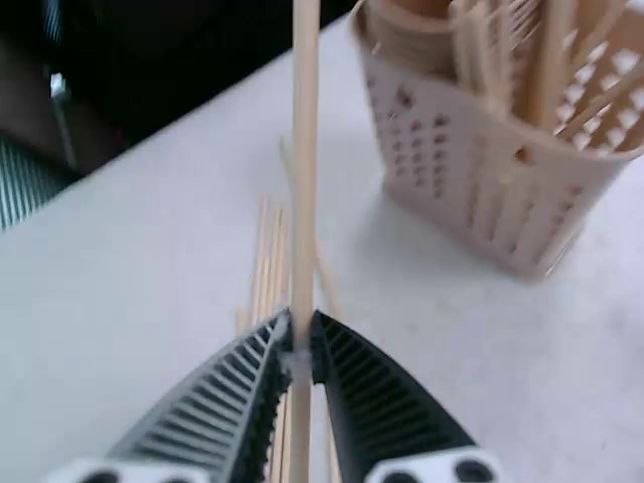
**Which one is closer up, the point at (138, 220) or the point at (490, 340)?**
The point at (490, 340) is the nearer one.

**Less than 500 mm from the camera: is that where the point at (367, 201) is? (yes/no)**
Yes.

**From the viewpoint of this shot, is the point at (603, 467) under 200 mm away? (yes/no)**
No.

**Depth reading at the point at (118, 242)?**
Close to 390 mm.

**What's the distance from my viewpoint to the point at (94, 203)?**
I'd estimate 401 mm.

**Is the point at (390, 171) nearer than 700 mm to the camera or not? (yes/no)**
Yes.

